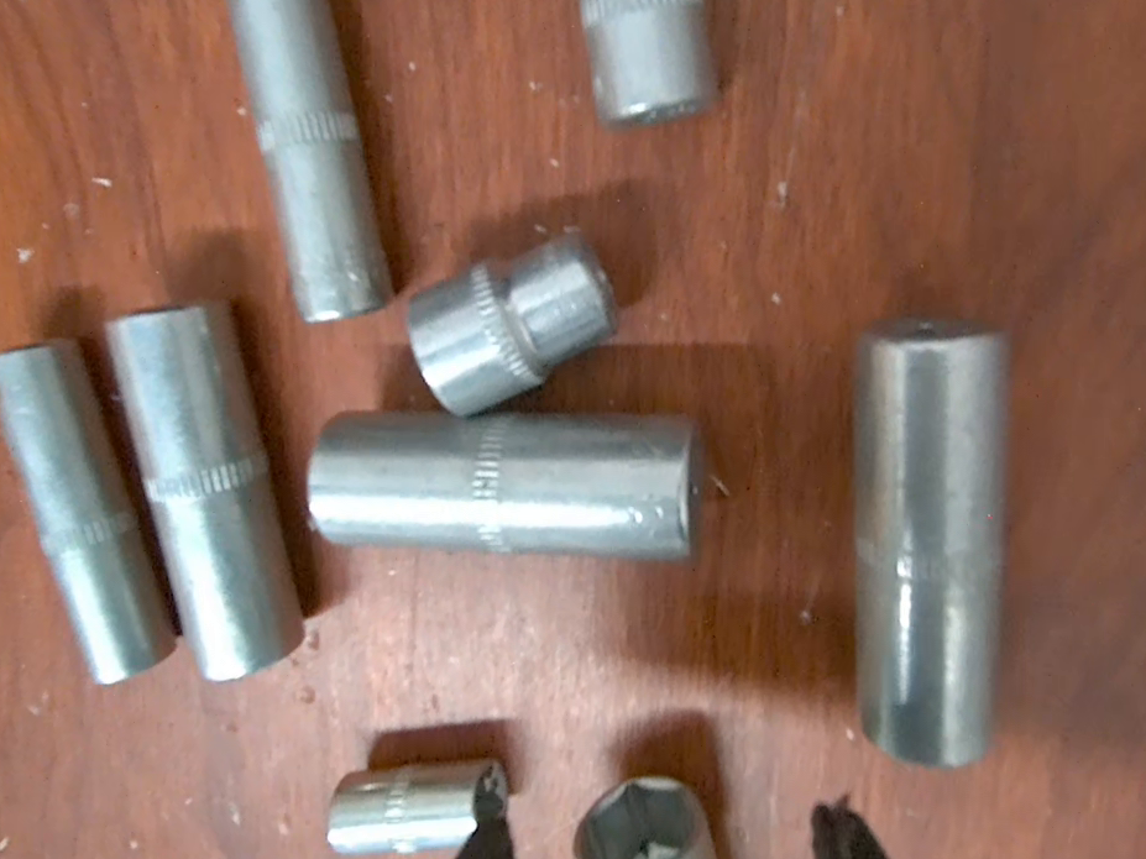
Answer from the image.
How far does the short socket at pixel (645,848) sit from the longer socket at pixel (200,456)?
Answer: Roughly 7.4 centimetres
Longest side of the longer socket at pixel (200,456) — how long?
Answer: Roughly 4.6 centimetres
